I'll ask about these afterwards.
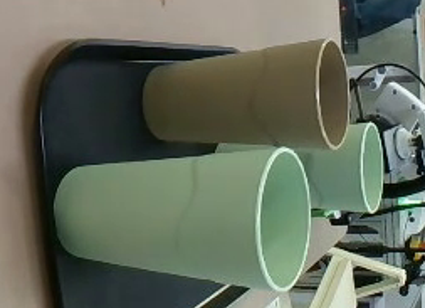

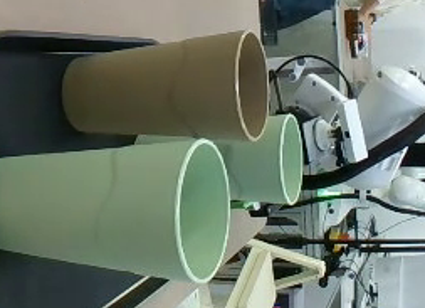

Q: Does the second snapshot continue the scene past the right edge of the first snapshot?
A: Yes
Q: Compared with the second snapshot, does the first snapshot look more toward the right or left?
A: Left
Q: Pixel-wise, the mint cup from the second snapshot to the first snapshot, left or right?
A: Right
